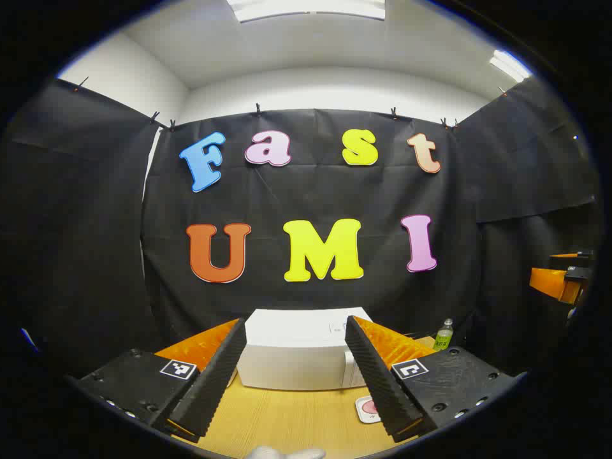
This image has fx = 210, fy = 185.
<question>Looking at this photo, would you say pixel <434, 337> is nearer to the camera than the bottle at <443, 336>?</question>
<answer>Nope.</answer>
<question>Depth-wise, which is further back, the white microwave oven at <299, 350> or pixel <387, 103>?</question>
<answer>Pixel <387, 103>.</answer>
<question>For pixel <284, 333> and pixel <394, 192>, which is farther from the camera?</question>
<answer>Pixel <394, 192>.</answer>
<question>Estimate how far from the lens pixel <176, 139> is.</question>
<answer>0.849 m.</answer>
